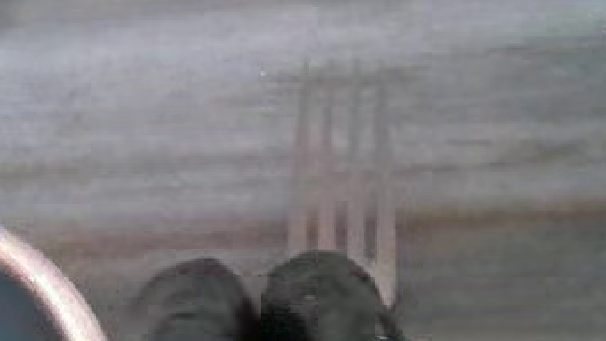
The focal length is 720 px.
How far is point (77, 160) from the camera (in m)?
0.194
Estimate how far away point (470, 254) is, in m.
0.154
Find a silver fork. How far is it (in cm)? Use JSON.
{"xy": [343, 169], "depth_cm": 18.1}
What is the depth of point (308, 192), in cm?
17.5
